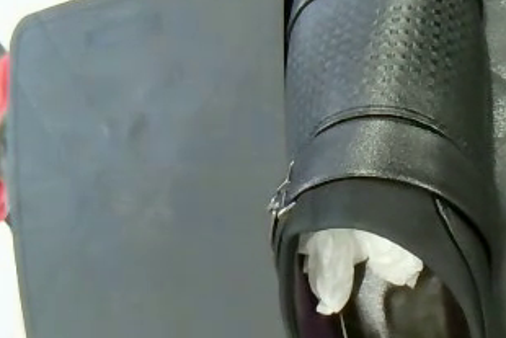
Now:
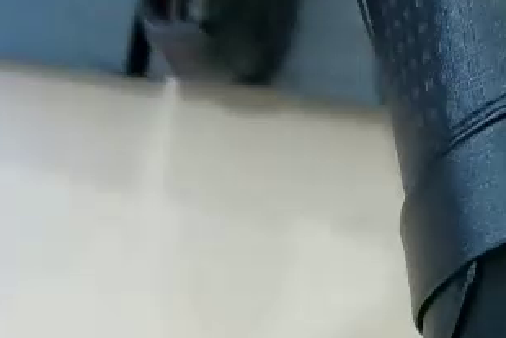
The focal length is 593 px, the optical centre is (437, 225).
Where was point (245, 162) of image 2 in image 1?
out of view
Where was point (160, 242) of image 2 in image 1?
out of view
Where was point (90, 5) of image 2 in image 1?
out of view
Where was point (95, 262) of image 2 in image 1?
out of view
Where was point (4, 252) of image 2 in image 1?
out of view
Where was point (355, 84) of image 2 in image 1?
out of view
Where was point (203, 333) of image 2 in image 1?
out of view
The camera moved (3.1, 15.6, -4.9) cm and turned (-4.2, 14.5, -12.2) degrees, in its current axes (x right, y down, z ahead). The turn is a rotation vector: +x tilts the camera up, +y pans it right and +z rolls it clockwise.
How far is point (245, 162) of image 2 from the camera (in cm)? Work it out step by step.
Match in image 1: out of view, so can't triangulate
Depth by eye ≈ 37.9 cm
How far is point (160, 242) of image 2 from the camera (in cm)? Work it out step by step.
Match in image 1: out of view, so can't triangulate
Depth by eye ≈ 37.0 cm
